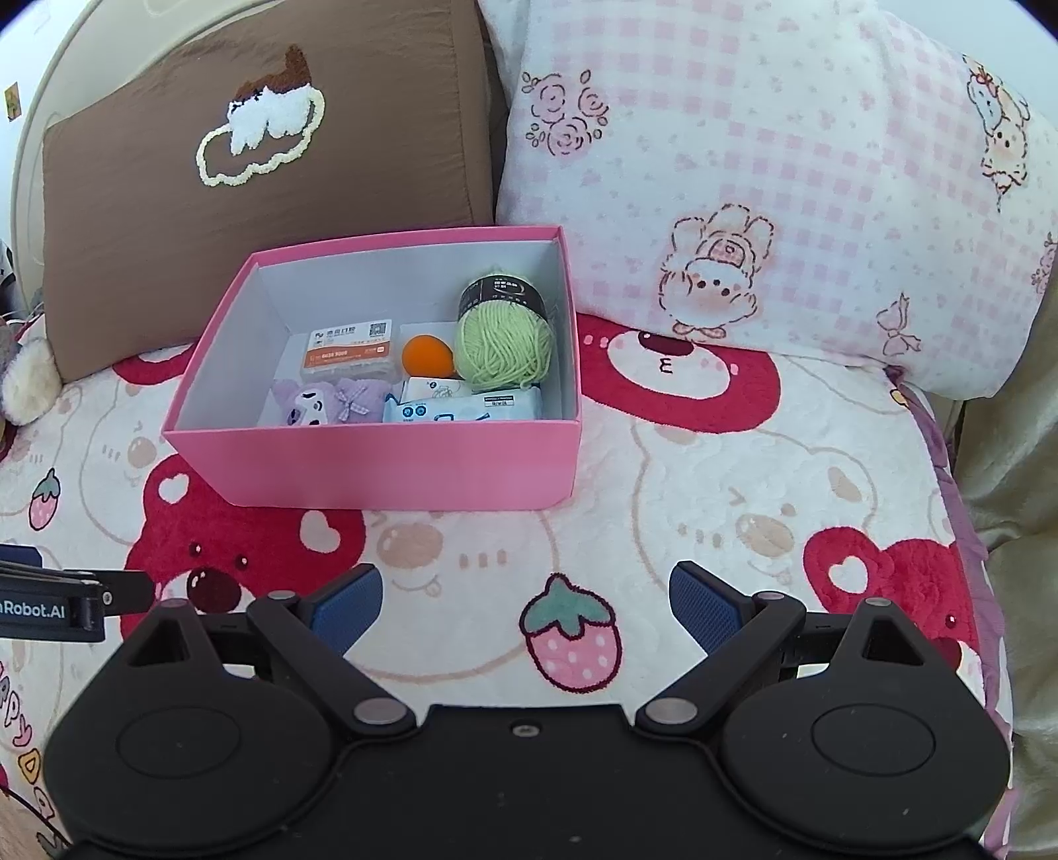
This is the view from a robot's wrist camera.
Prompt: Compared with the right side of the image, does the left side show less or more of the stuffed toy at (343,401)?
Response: More.

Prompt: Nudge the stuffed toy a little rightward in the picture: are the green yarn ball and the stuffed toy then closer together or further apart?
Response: Closer together.

